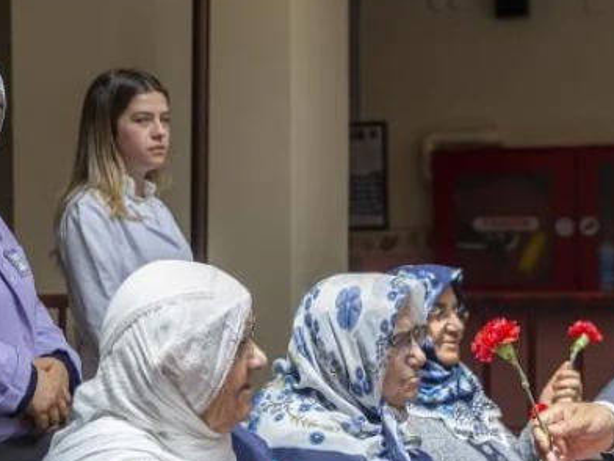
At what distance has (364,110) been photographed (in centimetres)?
714

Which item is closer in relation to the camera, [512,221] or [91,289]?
[91,289]

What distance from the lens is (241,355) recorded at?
6.90 feet

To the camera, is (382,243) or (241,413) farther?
(382,243)

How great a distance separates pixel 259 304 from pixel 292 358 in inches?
73.3

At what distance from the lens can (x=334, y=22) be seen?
5209 millimetres

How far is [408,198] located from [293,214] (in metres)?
2.28

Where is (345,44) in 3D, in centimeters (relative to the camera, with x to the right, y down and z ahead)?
(15, -70, 535)

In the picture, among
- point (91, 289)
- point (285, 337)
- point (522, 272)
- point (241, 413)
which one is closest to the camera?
point (241, 413)

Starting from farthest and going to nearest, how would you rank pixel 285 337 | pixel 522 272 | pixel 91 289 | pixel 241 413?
pixel 522 272, pixel 285 337, pixel 91 289, pixel 241 413

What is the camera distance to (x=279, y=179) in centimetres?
487

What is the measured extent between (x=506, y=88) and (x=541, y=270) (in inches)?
35.8

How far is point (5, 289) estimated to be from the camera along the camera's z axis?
10.4 feet

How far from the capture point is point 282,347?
16.2 feet

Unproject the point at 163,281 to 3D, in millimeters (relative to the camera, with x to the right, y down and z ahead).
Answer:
(-208, 75, 2095)

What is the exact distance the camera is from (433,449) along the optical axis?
130 inches

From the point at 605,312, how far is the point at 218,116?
235 cm

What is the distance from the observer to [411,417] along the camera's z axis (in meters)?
3.37

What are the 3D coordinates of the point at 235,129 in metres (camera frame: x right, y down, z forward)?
(-0.24, -0.35, 4.94)

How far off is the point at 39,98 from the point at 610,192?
2820 mm

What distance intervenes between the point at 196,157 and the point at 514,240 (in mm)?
2360

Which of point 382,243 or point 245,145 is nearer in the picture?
point 245,145

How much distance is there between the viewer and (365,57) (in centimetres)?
713
